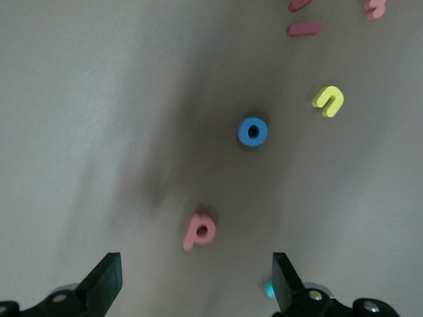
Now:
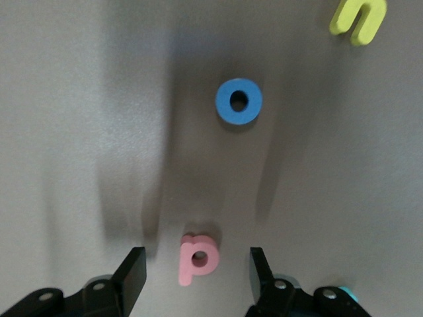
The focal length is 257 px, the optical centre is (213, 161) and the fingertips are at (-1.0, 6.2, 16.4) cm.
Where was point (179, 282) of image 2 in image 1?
[183, 247]
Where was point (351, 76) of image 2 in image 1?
[319, 133]
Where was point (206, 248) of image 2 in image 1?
[208, 224]
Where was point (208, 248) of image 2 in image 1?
[209, 226]
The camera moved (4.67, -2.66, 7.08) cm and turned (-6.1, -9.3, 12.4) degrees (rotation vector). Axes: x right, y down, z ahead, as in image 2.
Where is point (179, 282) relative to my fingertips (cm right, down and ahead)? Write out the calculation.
Match in image 1: (183, 247)
Lens distortion: small
Corrected for the turn = (183, 247) rotated by (6.1, 9.3, -12.4) degrees = (241, 217)
Shift in y = 217 − 282 = -65 px
Pixels from centre = 217 − 161 = 56 px
Depth = (focal length × move down − pixels from centre × move ahead) ÷ shift = (257 × (-2.66) − 56 × 7.08) ÷ (-65) = (-683.62 − 396.48) ÷ (-65) = -1080.1 ÷ (-65) = 16.6 cm
Right of the camera = (x − centre x) × depth ÷ focal length = (179 − 213) × 16.6 ÷ 257 = -2.2 cm
Down from the camera = (y − centre y) × depth ÷ focal length = (282 − 161) × 16.6 ÷ 257 = 7.8 cm
Offset = (right, down, depth) − fingertips = (-2.2, 7.8, 16.6) − (-1.0, 6.2, 16.4) = (-1.2, 1.6, 0.2) cm
Would the fingertips close on that exact spot? maybe
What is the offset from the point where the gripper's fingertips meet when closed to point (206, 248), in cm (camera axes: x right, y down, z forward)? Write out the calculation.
Match in image 1: (208, 224)
Lens distortion: small
Corrected for the turn = (208, 224) rotated by (6.1, 9.3, -12.4) degrees = (260, 192)
Shift in y = 192 − 248 = -56 px
Pixels from centre = 192 − 161 = 31 px
Depth = (focal length × move down − pixels from centre × move ahead) ÷ shift = (257 × (-2.66) − 31 × 7.08) ÷ (-56) = (-683.62 − 219.48) ÷ (-56) = -903.1 ÷ (-56) = 16.1 cm
Right of the camera = (x − centre x) × depth ÷ focal length = (206 − 213) × 16.1 ÷ 257 = -0.4 cm
Down from the camera = (y − centre y) × depth ÷ focal length = (248 − 161) × 16.1 ÷ 257 = 5.5 cm
Offset = (right, down, depth) − fingertips = (-0.4, 5.5, 16.1) − (-1.0, 6.2, 16.4) = (0.6, -0.7, -0.3) cm
Would the fingertips close on that exact spot? yes
